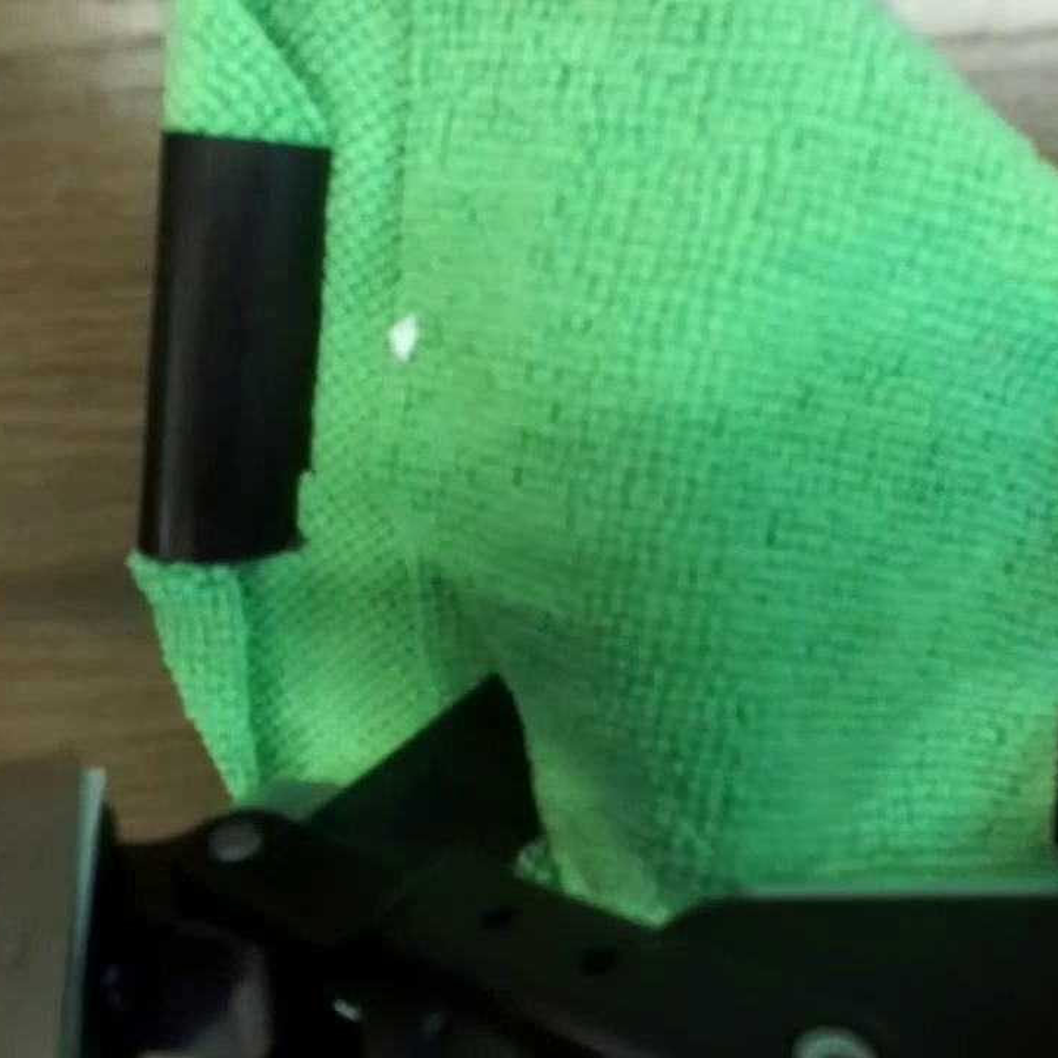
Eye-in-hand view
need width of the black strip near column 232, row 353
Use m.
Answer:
0.019 m
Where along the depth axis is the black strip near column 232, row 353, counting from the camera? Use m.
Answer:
0.125 m
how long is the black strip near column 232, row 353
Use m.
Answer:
0.049 m
